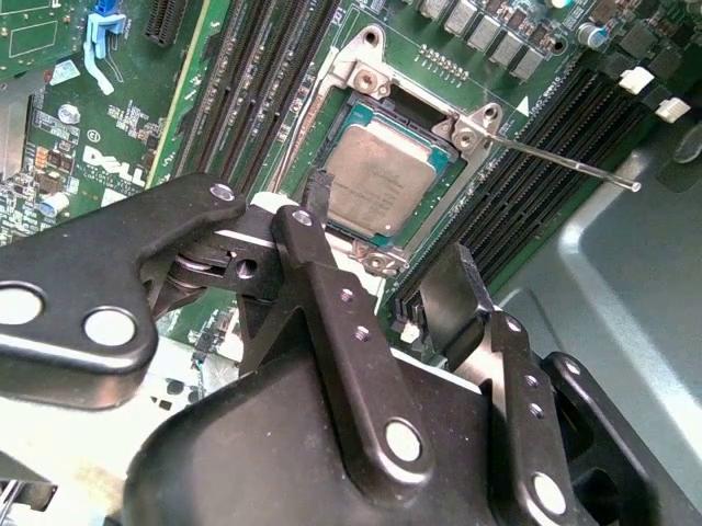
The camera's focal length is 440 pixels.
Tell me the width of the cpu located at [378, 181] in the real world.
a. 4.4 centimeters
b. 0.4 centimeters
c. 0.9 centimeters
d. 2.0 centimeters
a
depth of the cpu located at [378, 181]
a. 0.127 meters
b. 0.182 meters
b
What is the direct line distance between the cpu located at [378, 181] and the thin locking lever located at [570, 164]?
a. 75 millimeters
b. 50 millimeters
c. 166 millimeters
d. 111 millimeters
a
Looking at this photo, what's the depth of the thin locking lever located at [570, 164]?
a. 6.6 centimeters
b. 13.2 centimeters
b
